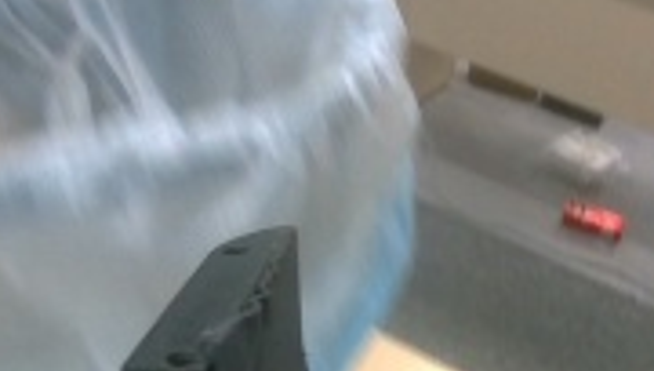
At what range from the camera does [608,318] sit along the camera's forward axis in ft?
4.862

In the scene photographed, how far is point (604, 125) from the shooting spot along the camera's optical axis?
6.945ft

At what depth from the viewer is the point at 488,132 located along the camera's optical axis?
6.610 feet

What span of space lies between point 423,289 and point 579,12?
23.30 inches

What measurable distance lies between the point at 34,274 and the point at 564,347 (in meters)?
1.375

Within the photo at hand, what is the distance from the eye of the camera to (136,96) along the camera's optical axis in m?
0.351

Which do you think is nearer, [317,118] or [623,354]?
[317,118]

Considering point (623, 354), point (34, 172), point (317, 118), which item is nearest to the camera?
point (34, 172)

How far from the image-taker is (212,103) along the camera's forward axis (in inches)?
13.56

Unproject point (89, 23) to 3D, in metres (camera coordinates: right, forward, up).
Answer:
(-0.096, 0.343, 0.066)

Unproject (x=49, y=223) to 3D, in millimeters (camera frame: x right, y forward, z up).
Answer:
(-51, 154, -7)

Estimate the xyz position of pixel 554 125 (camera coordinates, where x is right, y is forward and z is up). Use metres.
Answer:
(0.617, 2.093, 0.163)

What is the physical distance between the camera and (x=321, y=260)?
20.1cm

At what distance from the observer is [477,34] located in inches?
61.28

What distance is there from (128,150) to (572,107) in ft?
6.970

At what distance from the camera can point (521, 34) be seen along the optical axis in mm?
1503

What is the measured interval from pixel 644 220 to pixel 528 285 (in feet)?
1.422

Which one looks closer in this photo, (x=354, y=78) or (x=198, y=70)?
(x=354, y=78)

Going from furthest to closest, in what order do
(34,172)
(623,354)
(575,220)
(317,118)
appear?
(575,220), (623,354), (317,118), (34,172)

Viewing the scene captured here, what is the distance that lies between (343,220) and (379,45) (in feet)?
0.165

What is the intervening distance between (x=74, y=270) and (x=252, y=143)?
0.043 metres

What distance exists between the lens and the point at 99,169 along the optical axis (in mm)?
154
